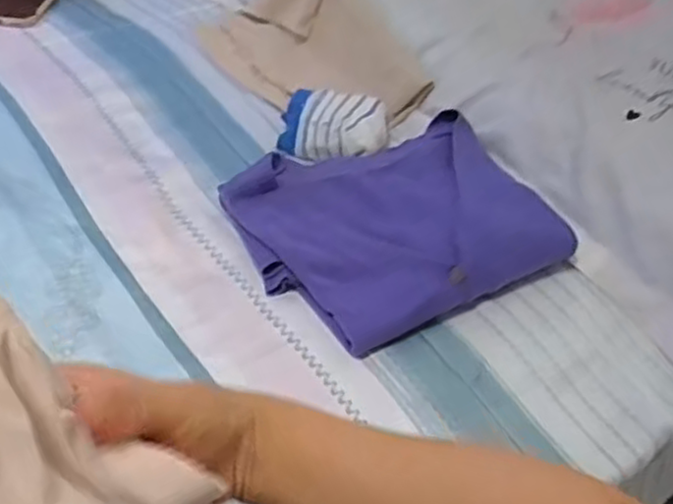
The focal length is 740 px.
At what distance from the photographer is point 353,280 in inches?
22.74

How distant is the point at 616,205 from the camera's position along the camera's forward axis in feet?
2.08

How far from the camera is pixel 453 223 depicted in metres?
0.61

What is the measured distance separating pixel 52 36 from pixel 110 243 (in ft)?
1.13

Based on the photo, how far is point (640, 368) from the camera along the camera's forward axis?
1.871 ft

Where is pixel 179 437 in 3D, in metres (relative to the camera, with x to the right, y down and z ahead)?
(-0.062, 0.074, 0.286)

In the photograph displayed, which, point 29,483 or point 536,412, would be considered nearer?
point 29,483

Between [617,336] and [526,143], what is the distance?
0.20 meters

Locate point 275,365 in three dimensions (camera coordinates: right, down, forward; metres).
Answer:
(-0.045, 0.085, 0.540)

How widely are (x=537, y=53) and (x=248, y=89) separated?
29.5 cm

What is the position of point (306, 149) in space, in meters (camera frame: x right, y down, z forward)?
(-0.030, -0.096, 0.724)

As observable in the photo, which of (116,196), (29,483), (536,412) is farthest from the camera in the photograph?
(116,196)

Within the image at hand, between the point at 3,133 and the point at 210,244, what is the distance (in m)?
0.25

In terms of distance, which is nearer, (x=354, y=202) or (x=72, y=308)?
(x=72, y=308)

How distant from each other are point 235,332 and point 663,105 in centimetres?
41.1

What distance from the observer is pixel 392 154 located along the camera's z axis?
67.6cm

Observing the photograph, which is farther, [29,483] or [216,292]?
[216,292]

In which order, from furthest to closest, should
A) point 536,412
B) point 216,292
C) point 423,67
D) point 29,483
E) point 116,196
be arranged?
point 423,67
point 116,196
point 216,292
point 536,412
point 29,483

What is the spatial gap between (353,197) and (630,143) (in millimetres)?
238

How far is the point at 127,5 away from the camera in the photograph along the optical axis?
90.5 centimetres

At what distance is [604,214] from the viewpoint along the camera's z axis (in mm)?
638

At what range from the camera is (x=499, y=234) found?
1.947 feet

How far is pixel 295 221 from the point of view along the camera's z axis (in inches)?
24.09
